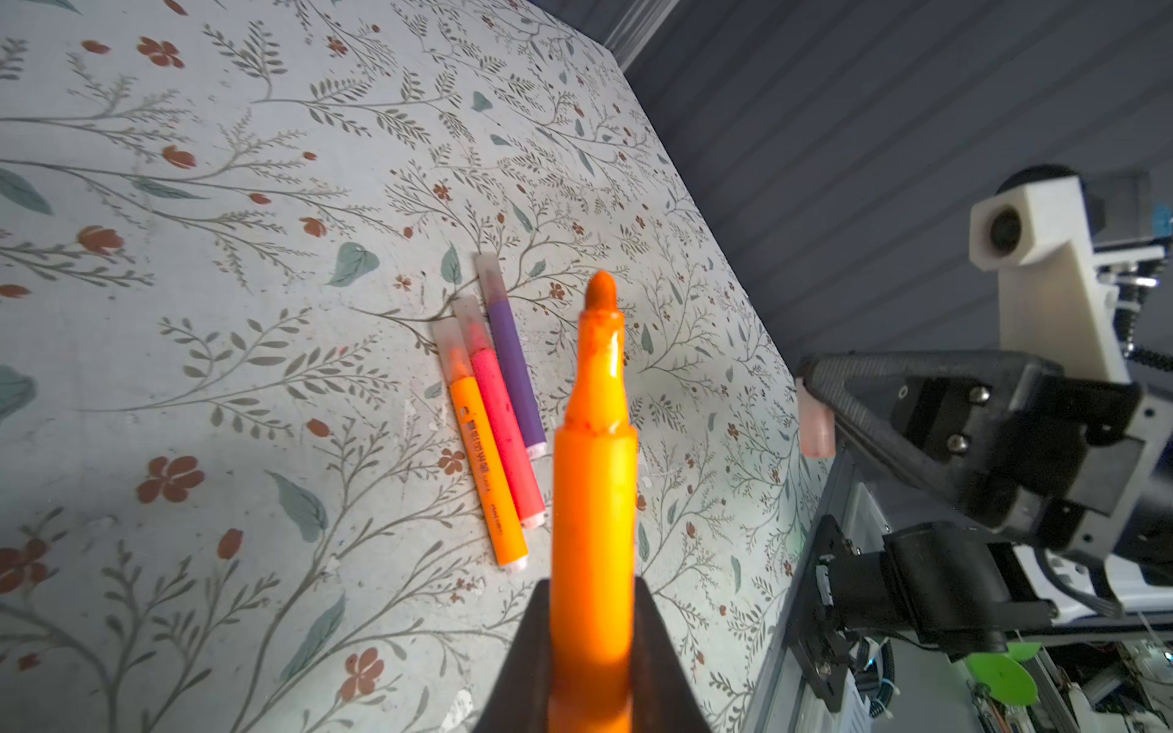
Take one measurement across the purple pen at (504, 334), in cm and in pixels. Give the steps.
Physical span ≈ 13.2 cm
Edges: (483, 254), (538, 457)
Apparent span = sqrt((538 - 483)^2 + (457 - 254)^2) = 210 px
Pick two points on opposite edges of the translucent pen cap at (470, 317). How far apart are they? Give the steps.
Physical span ≈ 3.4 cm
Edges: (463, 296), (481, 349)
Apparent span = sqrt((481 - 463)^2 + (349 - 296)^2) = 56 px
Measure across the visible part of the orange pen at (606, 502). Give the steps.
Physical span ≈ 1.4 cm
Edges: (553, 501), (635, 503)
Apparent span = sqrt((635 - 553)^2 + (503 - 501)^2) = 82 px
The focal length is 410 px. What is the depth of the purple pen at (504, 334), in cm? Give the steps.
Distance = focal length * physical span / apparent span = 410 * 13.2 / 210 = 25.8 cm
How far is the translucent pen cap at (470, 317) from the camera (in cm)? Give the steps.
Distance = focal length * physical span / apparent span = 410 * 3.4 / 56 = 24.9 cm
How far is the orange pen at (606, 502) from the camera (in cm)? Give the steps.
Distance = focal length * physical span / apparent span = 410 * 1.4 / 82 = 7.0 cm
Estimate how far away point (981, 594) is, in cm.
30.7
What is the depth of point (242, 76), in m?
0.225
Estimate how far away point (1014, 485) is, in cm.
15.8
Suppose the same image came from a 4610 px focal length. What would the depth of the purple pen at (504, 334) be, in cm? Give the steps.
Distance = focal length * physical span / apparent span = 4610 * 13.2 / 210 = 289.8 cm
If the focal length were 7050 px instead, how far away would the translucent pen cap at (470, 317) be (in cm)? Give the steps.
Distance = focal length * physical span / apparent span = 7050 * 3.4 / 56 = 428.0 cm
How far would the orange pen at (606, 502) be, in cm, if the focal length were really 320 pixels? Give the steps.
Distance = focal length * physical span / apparent span = 320 * 1.4 / 82 = 5.5 cm
